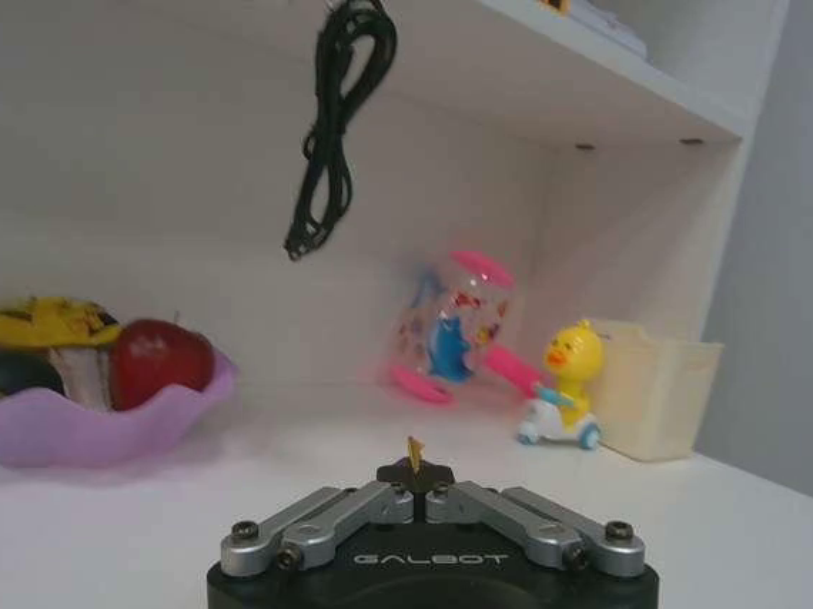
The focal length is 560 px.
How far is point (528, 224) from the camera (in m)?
0.79
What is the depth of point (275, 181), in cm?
57.5
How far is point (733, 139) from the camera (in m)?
0.59
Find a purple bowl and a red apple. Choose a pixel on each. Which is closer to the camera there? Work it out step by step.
Purple bowl: pixel (30, 428), depth: about 32.2 cm
Red apple: pixel (157, 355), depth: about 40.5 cm
Comparison: 32.2 < 40.5
Answer: purple bowl
